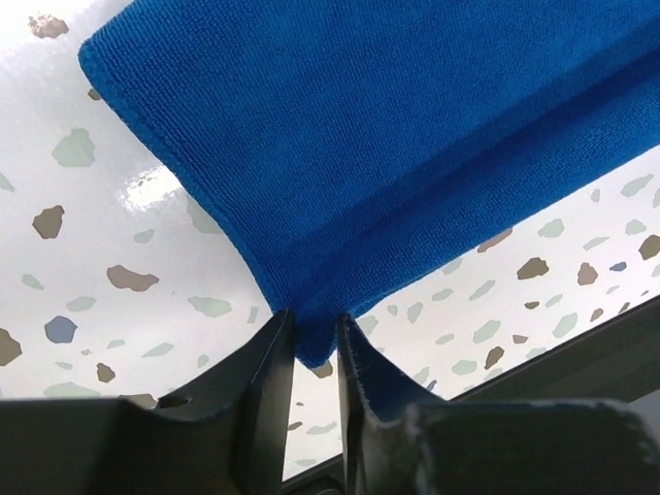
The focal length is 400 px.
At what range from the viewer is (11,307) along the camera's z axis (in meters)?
0.161

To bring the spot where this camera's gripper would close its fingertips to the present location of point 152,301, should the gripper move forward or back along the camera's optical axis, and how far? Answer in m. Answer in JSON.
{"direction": "forward", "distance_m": 0.026}

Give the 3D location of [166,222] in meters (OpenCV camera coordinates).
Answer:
(-0.066, -0.011, 0.156)

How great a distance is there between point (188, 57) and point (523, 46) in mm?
112

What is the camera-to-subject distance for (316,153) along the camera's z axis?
0.143 meters

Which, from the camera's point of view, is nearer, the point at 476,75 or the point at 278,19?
the point at 278,19

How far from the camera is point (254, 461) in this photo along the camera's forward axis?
6.4 centimetres

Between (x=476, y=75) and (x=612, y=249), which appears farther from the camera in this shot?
(x=612, y=249)

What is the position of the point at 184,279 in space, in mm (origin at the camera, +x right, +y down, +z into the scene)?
(-66, 13, 172)

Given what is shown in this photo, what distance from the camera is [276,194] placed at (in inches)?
5.80

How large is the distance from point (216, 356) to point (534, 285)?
0.178m

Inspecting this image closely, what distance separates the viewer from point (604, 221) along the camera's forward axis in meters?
0.212

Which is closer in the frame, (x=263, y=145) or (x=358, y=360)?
(x=358, y=360)

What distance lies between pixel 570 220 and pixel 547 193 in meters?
0.074

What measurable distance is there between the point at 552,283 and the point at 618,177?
65 mm

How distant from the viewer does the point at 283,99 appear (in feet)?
0.433

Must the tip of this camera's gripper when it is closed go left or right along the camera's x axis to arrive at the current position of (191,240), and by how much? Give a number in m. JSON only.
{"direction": "left", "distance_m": 0.051}

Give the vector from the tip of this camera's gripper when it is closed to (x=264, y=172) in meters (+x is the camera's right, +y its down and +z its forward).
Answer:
(-0.017, -0.052, -0.005)

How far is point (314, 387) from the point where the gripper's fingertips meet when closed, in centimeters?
9.9

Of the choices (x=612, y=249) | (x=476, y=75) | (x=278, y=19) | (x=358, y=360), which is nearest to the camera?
(x=358, y=360)

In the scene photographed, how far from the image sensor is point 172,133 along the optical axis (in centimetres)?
12.7

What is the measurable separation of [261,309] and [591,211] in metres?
0.175

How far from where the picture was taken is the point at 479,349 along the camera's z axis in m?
0.248

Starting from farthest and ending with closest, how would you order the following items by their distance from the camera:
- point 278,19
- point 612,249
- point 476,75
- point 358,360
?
point 612,249 > point 476,75 > point 278,19 > point 358,360

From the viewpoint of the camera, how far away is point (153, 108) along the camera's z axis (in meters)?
0.121

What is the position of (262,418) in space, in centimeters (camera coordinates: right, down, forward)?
(-1.3, 3.0, 7.1)

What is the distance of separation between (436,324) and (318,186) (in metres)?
0.119
